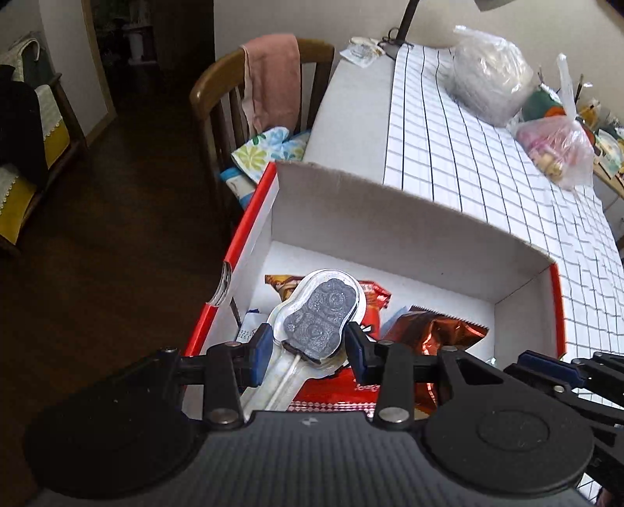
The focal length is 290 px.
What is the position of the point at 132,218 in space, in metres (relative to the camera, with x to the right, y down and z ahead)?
(-0.786, -0.181, 1.121)

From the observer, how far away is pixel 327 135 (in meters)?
0.40

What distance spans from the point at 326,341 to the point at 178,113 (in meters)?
1.87

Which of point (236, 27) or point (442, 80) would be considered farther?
point (236, 27)

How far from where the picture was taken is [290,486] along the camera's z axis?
41mm

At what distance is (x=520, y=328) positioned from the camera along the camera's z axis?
235mm

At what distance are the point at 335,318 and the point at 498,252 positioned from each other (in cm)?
17.9

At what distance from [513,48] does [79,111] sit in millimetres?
2000

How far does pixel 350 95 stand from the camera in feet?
1.56

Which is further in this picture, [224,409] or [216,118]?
[216,118]

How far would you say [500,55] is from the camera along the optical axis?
0.42 meters

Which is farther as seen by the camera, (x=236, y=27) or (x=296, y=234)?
(x=236, y=27)

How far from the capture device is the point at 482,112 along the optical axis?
516mm

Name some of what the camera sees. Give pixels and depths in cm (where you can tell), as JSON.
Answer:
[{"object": "red snack bag", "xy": [371, 304]}, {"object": "brown foil bag", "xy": [436, 332], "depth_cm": 19.8}, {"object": "pink cloth", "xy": [273, 78], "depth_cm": 57.4}, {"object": "wrapped lollipop", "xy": [320, 316], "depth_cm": 14.9}]

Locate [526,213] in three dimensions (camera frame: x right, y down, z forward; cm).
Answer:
(37.4, -8.0, 39.4)

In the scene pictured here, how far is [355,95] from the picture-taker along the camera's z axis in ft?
1.57

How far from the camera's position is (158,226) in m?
1.12

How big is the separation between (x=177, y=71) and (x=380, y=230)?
247.2 cm
